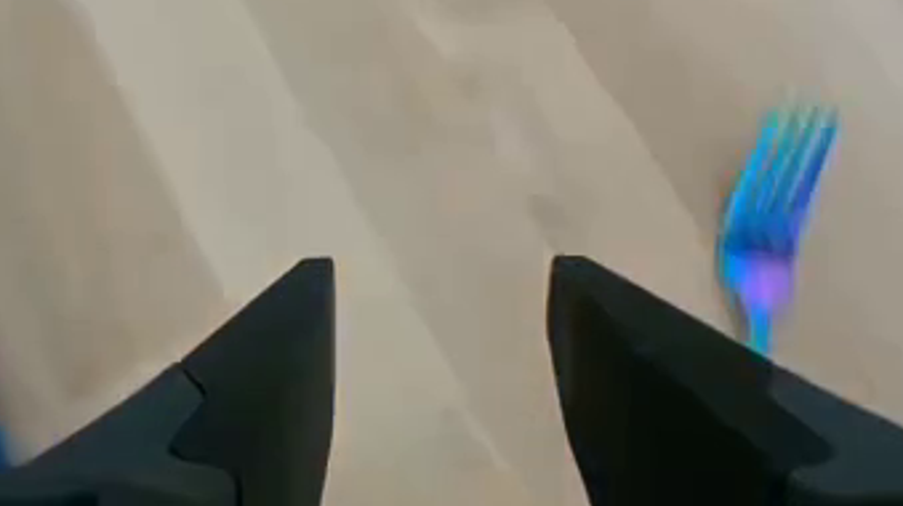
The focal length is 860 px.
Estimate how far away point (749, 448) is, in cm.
6.1
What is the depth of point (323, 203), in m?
0.25
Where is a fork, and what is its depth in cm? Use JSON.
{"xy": [768, 203], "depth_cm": 27.2}
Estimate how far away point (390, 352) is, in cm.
23.7
